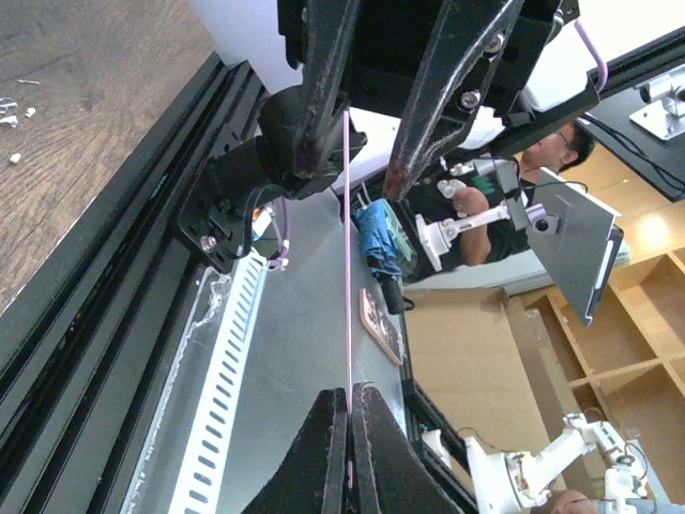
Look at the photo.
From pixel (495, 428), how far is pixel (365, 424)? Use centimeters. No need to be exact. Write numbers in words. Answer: two hundred ninety-five centimetres
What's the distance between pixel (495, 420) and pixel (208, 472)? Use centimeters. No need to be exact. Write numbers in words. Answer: two hundred seventy-seven centimetres
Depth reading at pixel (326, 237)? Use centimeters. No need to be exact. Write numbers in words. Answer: sixty-seven centimetres
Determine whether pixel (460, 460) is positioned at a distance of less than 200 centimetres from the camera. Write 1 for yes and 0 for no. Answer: 1
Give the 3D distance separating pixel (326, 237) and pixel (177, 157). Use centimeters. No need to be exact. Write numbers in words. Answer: thirty-one centimetres
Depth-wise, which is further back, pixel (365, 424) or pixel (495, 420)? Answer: pixel (495, 420)
